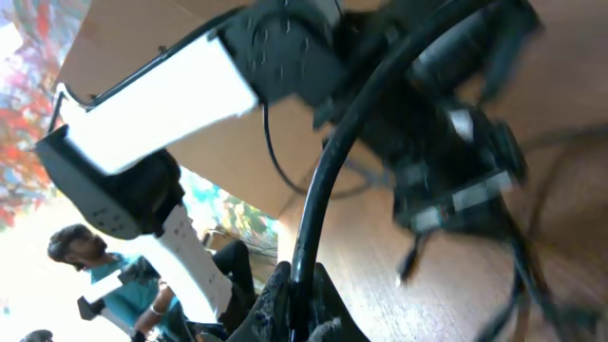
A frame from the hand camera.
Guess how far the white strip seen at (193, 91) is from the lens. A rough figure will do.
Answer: 20 centimetres
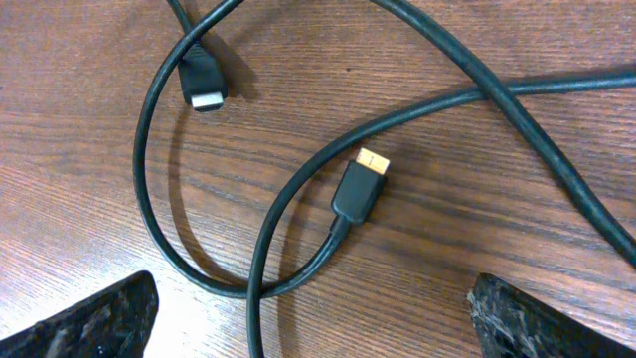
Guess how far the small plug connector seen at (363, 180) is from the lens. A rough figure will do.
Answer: 12 centimetres
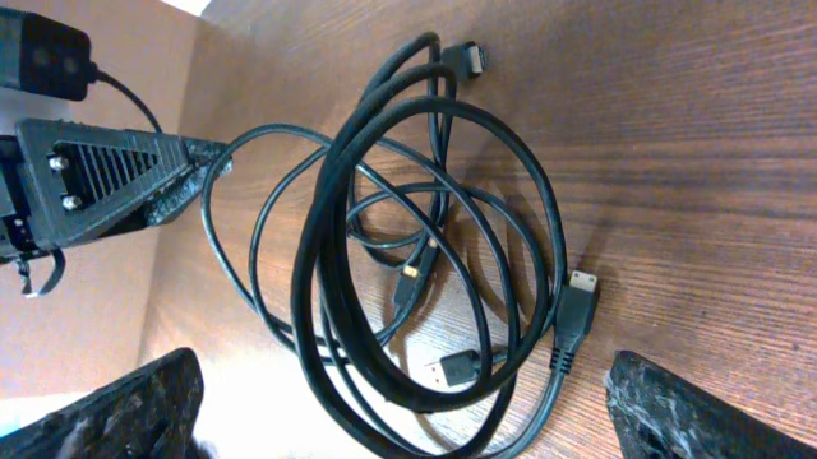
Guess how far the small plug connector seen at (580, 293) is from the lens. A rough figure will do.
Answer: 18 centimetres
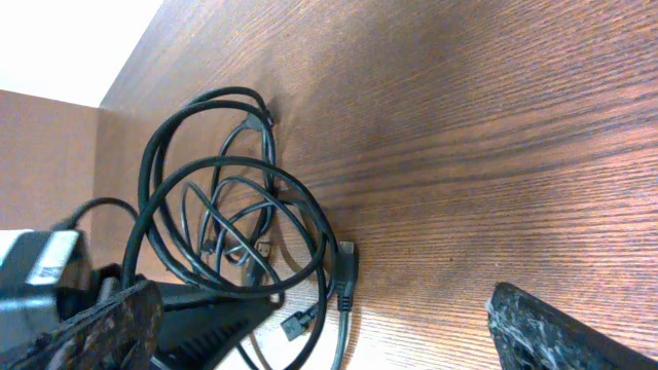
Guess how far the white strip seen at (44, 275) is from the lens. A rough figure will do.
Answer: 14 centimetres
